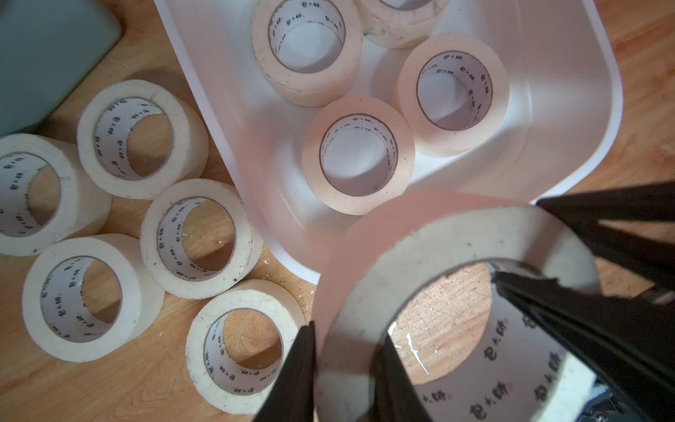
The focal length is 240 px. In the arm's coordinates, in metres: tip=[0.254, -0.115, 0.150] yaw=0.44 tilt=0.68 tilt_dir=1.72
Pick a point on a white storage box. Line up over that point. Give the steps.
White storage box: at (570, 92)
Where the gripper would land: (340, 338)
Gap right in the image ~ 0.230 m
Gap up in the image ~ 0.168 m
Image right, in the arm's axes = (cos(yaw), sin(yaw)) = (cos(0.44), sin(0.44)) = (0.905, 0.426)
Image up, in the arm's axes = (-sin(yaw), cos(yaw)) = (-0.426, 0.905)
Move = gap right * image right + gap up * image up = 0.230 * (0.905, 0.426) + 0.168 * (-0.426, 0.905) = (0.137, 0.250) m
New position = tip + move = (0.254, -0.115) + (0.137, 0.250) = (0.391, 0.135) m
Length of the move = sqrt(0.137**2 + 0.250**2) = 0.285 m
Lined up before moving (within 0.02 m)? 0.285 >= 0.02, so no
